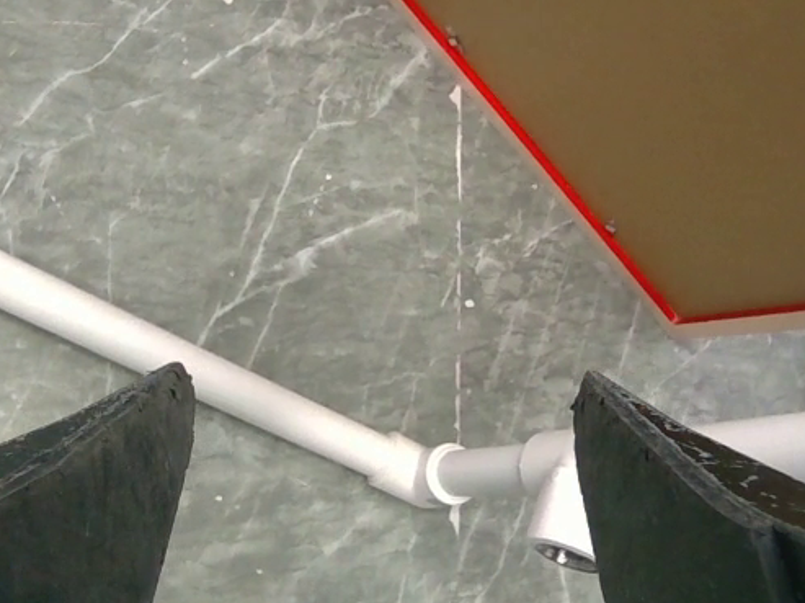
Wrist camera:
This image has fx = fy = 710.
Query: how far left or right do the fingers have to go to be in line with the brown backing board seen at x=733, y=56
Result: Right 17.1 cm
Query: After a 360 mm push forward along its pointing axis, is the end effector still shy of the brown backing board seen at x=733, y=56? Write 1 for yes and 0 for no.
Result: 0
